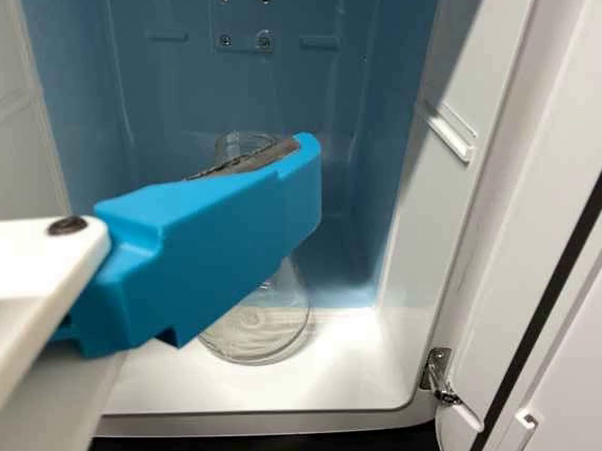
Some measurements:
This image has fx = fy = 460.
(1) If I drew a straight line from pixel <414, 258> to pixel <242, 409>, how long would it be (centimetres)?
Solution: around 12.7 centimeters
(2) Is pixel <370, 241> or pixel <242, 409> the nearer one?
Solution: pixel <242, 409>
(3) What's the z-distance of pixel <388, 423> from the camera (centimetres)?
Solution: around 27.7 centimeters
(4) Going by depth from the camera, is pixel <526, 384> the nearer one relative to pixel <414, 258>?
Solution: yes
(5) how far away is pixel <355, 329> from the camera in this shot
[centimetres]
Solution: around 30.8 centimeters
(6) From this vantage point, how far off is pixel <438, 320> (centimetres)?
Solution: around 24.1 centimeters
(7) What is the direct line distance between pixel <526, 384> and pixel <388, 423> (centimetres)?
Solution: around 10.0 centimeters
